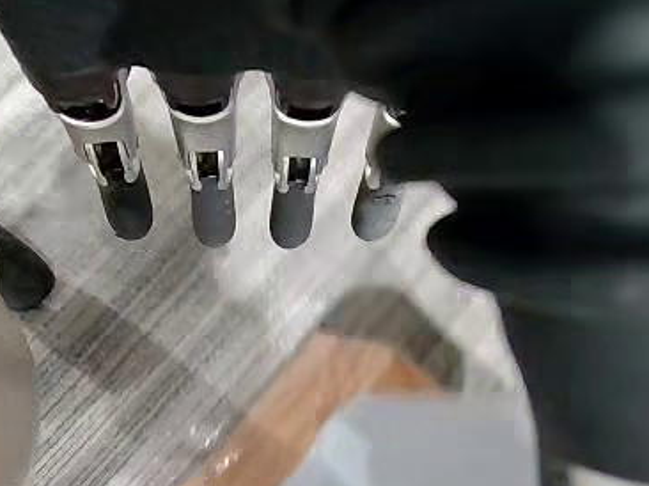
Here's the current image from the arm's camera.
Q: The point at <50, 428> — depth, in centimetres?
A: 50.1
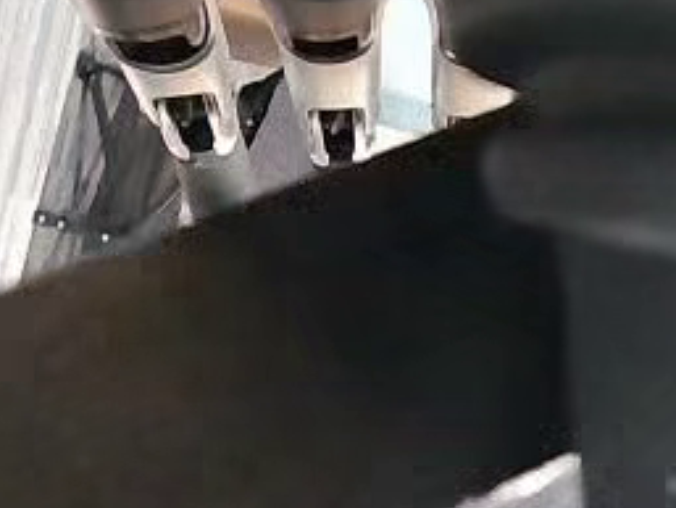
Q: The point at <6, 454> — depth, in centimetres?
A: 8.0
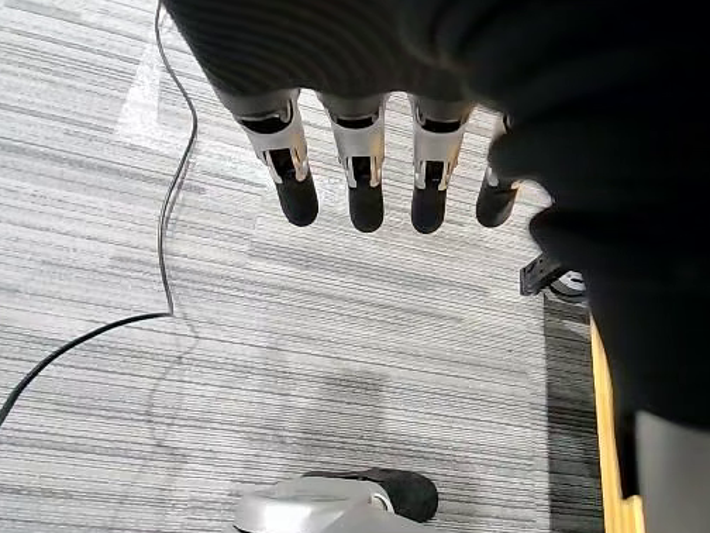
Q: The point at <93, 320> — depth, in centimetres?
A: 56.4
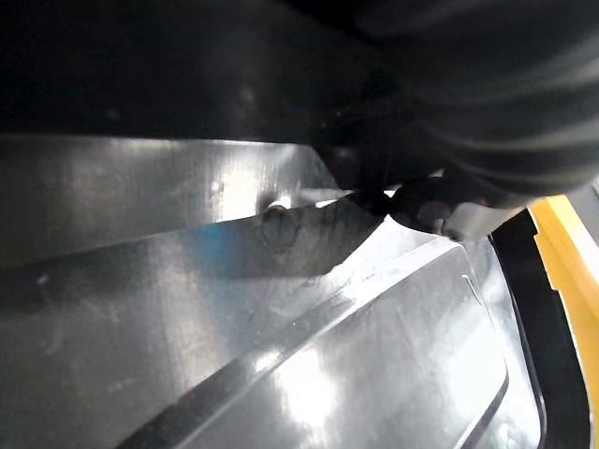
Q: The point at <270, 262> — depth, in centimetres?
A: 6.6
